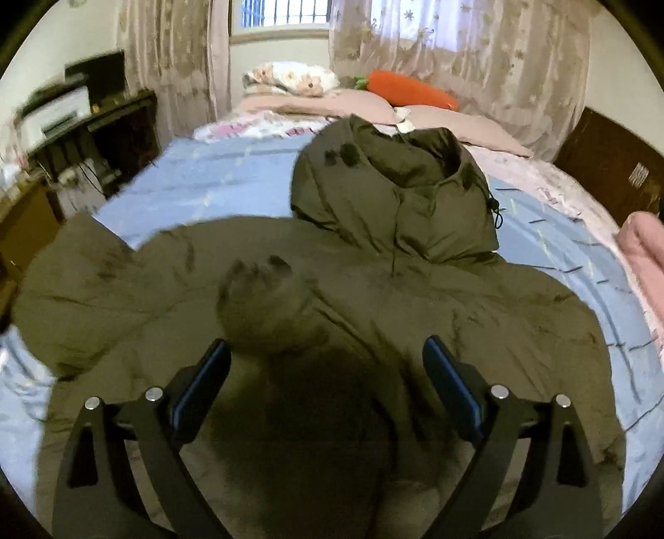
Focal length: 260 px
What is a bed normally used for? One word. Sleeping
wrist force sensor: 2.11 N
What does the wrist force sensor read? 2.11 N
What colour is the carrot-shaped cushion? The carrot-shaped cushion is orange.
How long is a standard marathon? A standard marathon is about 42.2 kilometres long.
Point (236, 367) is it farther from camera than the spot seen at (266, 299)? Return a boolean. False
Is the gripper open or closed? It is open
